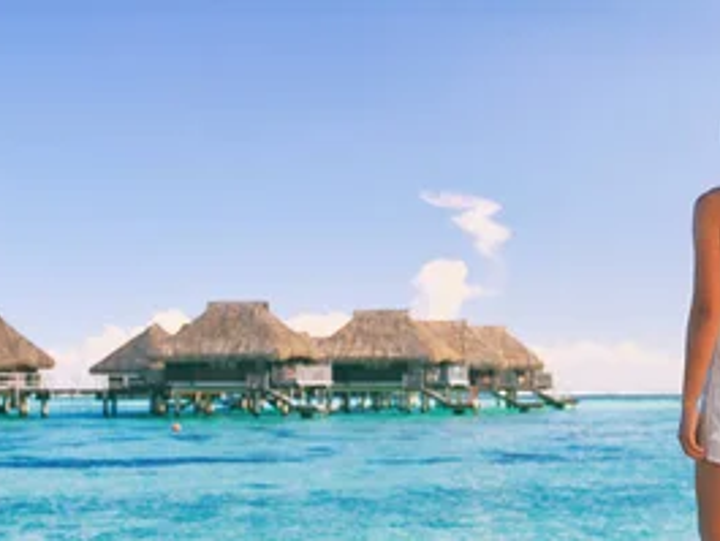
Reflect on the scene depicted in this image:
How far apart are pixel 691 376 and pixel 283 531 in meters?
13.9

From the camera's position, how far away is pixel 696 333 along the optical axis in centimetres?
290

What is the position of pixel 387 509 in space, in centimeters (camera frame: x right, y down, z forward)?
(34, 300, 1880)

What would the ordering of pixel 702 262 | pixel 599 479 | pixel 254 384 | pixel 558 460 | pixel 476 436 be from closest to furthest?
pixel 702 262
pixel 599 479
pixel 558 460
pixel 476 436
pixel 254 384

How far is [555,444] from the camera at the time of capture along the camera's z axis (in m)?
36.8

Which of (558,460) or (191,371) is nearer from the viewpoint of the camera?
(558,460)

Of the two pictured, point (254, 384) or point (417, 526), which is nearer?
point (417, 526)

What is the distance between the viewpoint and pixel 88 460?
29377 millimetres

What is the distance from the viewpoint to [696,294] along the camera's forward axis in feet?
9.54

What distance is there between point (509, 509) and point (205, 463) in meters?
10.0

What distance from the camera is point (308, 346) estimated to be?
5454 cm

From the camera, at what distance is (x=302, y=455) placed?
30223 mm

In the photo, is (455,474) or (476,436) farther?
(476,436)

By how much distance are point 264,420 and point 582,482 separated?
2958cm

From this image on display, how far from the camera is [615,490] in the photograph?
21.9 m

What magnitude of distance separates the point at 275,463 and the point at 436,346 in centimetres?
3222

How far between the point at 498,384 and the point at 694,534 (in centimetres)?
5146

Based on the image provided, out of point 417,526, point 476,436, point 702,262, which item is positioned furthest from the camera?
point 476,436

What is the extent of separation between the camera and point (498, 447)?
34.4 meters

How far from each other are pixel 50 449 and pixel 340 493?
1394cm

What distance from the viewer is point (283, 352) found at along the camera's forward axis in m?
51.7

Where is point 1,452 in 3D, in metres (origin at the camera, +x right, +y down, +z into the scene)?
(-7.75, 3.94, 32.32)

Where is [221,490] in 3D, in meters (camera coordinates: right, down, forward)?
(-2.00, 3.18, 21.67)
